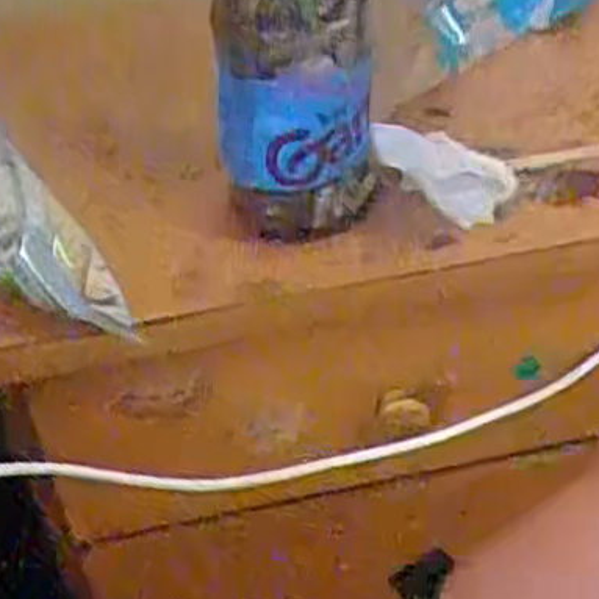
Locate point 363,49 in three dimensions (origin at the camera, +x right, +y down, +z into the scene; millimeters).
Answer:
(25, -98, 425)

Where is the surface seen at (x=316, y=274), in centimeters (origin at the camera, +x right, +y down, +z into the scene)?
(0.7, -1.1, 45.3)

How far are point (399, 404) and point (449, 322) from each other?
0.165 feet

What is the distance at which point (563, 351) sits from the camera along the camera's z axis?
496mm

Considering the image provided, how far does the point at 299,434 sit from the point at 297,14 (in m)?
0.196

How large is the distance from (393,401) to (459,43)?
0.201 meters

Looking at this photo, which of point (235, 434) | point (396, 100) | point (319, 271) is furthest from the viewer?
point (396, 100)

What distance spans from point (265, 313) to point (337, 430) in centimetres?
7.9

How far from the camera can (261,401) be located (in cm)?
49.2

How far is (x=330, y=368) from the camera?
0.483 m

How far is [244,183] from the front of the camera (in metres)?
0.449

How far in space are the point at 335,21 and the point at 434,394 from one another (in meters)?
0.183

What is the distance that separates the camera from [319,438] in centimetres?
50.6

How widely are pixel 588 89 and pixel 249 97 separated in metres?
0.239

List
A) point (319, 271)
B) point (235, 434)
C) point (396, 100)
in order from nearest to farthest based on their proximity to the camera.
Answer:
point (319, 271), point (235, 434), point (396, 100)

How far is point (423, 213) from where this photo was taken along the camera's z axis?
1.504ft

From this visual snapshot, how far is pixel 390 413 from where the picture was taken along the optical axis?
504mm

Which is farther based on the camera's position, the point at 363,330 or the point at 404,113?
the point at 404,113

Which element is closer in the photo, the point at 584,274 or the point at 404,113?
the point at 584,274

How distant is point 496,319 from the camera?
18.89 inches

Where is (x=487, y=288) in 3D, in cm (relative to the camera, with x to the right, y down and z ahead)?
(8.2, -0.5, 46.9)

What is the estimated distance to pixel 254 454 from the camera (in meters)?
0.507

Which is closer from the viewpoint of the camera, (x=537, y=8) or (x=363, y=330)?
(x=363, y=330)
